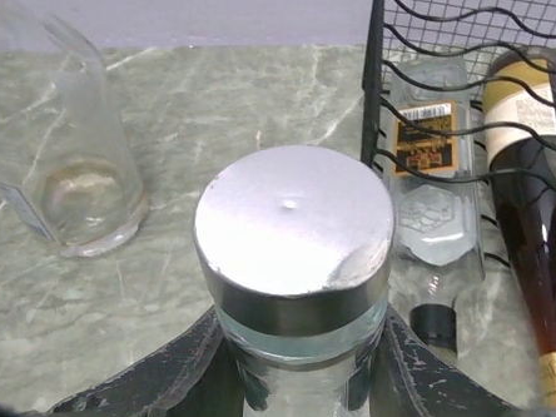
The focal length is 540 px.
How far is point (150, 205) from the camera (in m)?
0.431
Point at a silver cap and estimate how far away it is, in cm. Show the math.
Location: (294, 221)
Edges: (195, 241), (392, 241)
Size in the image = 392 − 195 = 197 px
Real size ≈ 3.1 cm
Distance = focal length × real size / size in the image = 540 × 3.1 / 197 = 8.5 cm
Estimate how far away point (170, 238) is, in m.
0.415
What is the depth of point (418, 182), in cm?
36.6
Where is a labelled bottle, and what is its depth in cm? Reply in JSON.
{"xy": [437, 262], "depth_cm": 39.3}
